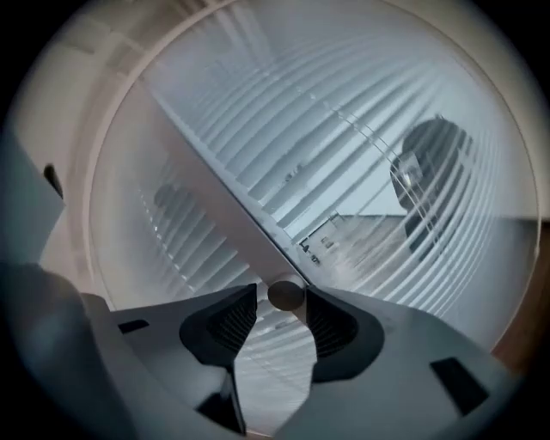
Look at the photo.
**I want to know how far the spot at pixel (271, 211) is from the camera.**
5.1 inches.

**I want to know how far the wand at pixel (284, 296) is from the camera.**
3.9 inches.

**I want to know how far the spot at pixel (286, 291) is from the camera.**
3.9 inches.

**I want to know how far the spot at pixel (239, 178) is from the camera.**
5.2 inches.

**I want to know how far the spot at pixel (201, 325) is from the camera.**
1.9 inches.

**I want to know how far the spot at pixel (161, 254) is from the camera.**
6.7 inches.

